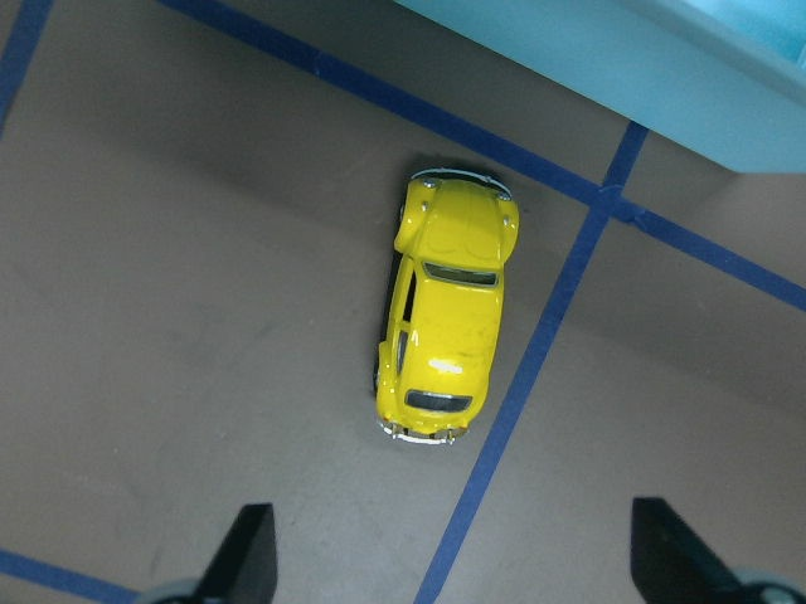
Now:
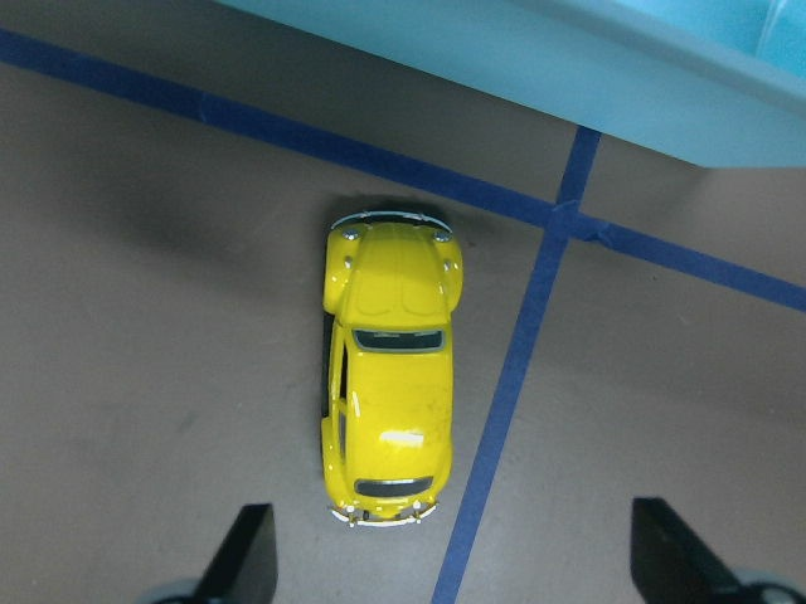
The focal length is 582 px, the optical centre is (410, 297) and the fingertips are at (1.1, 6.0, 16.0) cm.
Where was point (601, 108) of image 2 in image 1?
[655, 105]
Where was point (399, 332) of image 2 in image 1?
[461, 269]
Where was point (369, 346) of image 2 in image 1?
[435, 275]
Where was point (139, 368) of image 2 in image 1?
[231, 278]
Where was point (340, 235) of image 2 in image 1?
[420, 183]
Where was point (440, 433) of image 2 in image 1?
[485, 358]
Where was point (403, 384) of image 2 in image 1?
[460, 311]
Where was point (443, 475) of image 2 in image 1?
[480, 401]
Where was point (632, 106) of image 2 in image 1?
[681, 102]
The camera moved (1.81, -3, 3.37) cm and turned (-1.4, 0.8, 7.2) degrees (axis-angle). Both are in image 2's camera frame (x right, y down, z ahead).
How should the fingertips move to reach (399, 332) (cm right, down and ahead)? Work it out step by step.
In image 1: (461, 269)
Lens distortion: small
Corrected for the turn = (461, 269) rotated by (1.4, -0.8, -7.2) degrees = (448, 249)
Parallax in y = 249 − 332 = -83 px
Pixels from centre = 249 − 297 = -48 px
Depth = (focal length × move down − pixels from centre × move ahead) ÷ parallax = (582 × (-3) − (-48) × 3.37) ÷ (-83) = (-1746 − (-161.76)) ÷ (-83) = -1584.24 ÷ (-83) = 19.1 cm
Right of the camera = (x − centre x) × depth ÷ focal length = (399 − 410) × 19.1 ÷ 582 = -0.4 cm
Down from the camera = (y − centre y) × depth ÷ focal length = (332 − 297) × 19.1 ÷ 582 = 1.1 cm
From the fingertips = (right, down, depth) − fingertips = (-0.4, 1.1, 19.1) − (1.1, 6.0, 16.0) = (-1.5, -4.9, 3.1) cm
Between the fingers? no
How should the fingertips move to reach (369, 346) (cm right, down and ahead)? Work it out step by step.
In image 1: (435, 275)
Lens distortion: small
Corrected for the turn = (435, 275) rotated by (1.4, -0.8, -7.2) degrees = (423, 258)
Parallax in y = 258 − 346 = -88 px
Pixels from centre = 258 − 297 = -39 px
Depth = (focal length × move down − pixels from centre × move ahead) ÷ parallax = (582 × (-3) − (-39) × 3.37) ÷ (-88) = (-1746 − (-131.43)) ÷ (-88) = -1614.57 ÷ (-88) = 18.3 cm
Right of the camera = (x − centre x) × depth ÷ focal length = (369 − 410) × 18.3 ÷ 582 = -1.3 cm
Down from the camera = (y − centre y) × depth ÷ focal length = (346 − 297) × 18.3 ÷ 582 = 1.5 cm
From the fingertips = (right, down, depth) − fingertips = (-1.3, 1.5, 18.3) − (1.1, 6.0, 16.0) = (-2.4, -4.5, 2.3) cm
Between the fingers? no
